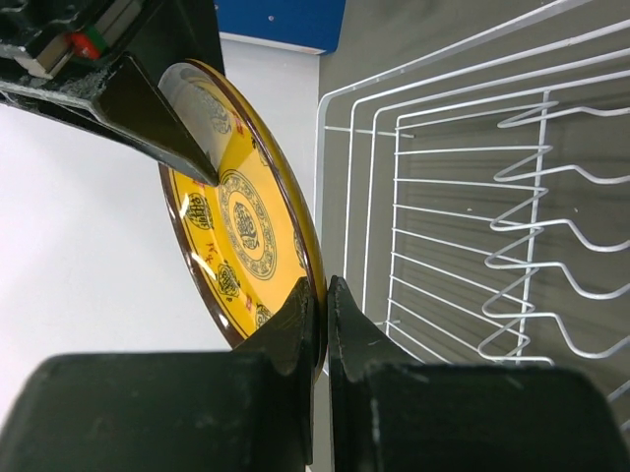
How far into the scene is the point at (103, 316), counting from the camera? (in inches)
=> 25.2 inches.
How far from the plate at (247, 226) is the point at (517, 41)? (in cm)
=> 29.6 centimetres.
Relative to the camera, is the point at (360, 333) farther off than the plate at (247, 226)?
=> No.
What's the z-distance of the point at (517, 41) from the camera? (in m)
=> 0.327 metres.
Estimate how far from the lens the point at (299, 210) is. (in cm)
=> 11.9 centimetres.
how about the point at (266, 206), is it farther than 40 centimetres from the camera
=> No.
